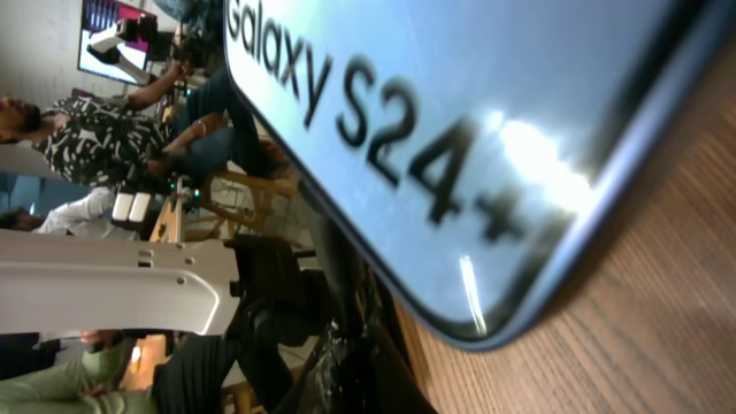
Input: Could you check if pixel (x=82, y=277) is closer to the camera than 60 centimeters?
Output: Yes
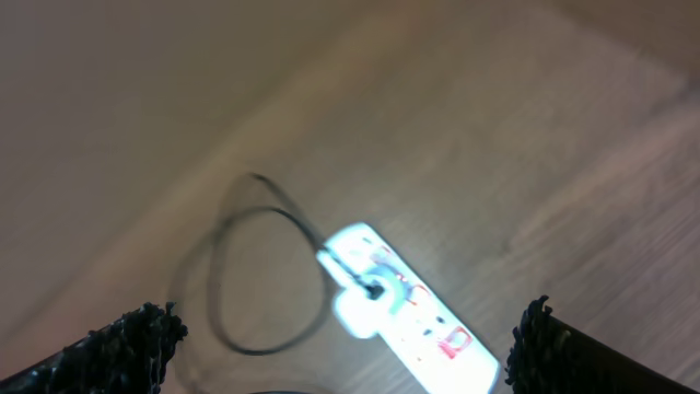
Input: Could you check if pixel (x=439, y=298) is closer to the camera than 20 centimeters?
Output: No
